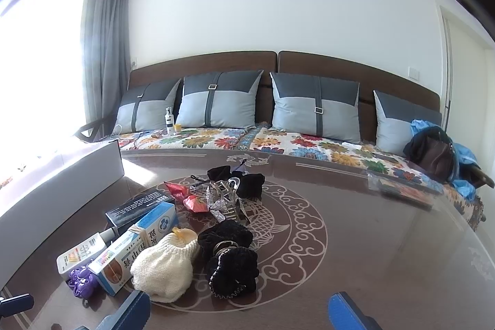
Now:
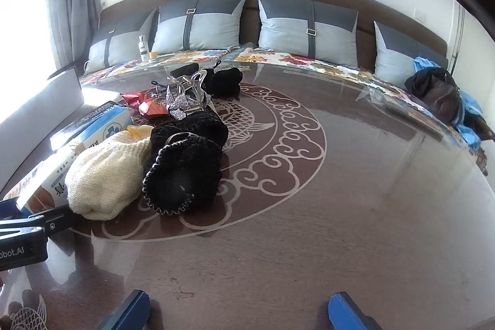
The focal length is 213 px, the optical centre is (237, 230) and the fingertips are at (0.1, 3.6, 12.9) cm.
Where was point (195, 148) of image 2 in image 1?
[244, 256]
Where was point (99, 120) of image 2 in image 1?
[153, 211]
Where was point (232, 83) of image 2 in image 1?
[257, 186]
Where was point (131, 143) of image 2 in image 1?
[183, 247]
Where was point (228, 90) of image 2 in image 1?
[253, 192]
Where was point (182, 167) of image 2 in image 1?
[236, 268]
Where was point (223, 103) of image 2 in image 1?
[250, 203]
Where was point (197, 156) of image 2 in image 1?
[246, 262]
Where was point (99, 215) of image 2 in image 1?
[161, 299]
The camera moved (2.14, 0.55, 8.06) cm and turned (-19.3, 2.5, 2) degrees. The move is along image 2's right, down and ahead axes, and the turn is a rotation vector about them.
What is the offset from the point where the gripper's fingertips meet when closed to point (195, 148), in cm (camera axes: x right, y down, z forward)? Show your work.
Match in image 1: (244, 256)
Lens distortion: small
With the camera's turn undone = (244, 256) rotated by (19.3, -2.5, -2) degrees = (234, 183)
Disparity in x = 234 - 195 = 39 px
Pixels from centre = 234 - 237 = -3 px
Depth = (focal length * move right - pixels from centre * move ahead) / disparity = (213 * 2.14 - (-3) * 8.06) / 39 = (455.82 - (-24.18)) / 39 = 480 / 39 = 12.3 cm
Right of the camera: about -2.6 cm
Down from the camera: about -5.1 cm
From the fingertips = (right, down, depth) - fingertips = (-2.6, -5.1, 12.3) - (0.1, 3.6, 12.9) = (-2.7, -8.7, -0.6) cm
Between the fingers? no
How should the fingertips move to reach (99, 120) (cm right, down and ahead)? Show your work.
Match in image 1: (153, 211)
Lens distortion: too large to triangulate
Depth: about 15.7 cm
Right of the camera: about -13.8 cm
Down from the camera: about -11.0 cm
From the fingertips = (right, down, depth) - fingertips = (-13.8, -11.0, 15.7) - (0.1, 3.6, 12.9) = (-13.9, -14.6, 2.8) cm
Between the fingers? no
